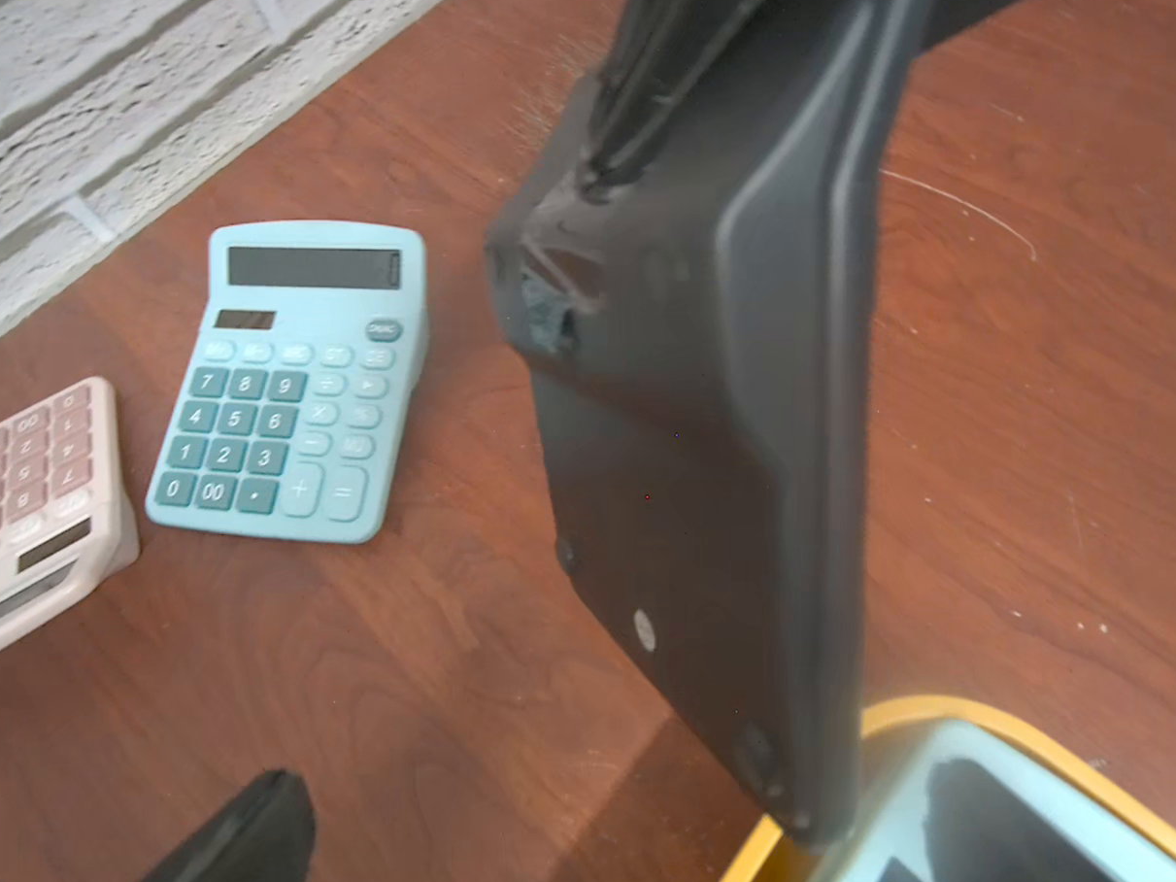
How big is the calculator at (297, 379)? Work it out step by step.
True size ≈ 14.7 cm
Opposite edges: (259, 536), (336, 221)
Size in the image = √((336 - 259)² + (536 - 221)²) = 324 px
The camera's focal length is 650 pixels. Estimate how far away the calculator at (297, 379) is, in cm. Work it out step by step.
Depth = focal length × true size / size in the image = 650 × 14.7 / 324 = 29.5 cm
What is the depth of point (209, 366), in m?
0.323
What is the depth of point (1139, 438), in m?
0.276
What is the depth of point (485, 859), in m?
0.237
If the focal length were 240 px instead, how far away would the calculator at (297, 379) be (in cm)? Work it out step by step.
Depth = focal length × true size / size in the image = 240 × 14.7 / 324 = 10.9 cm
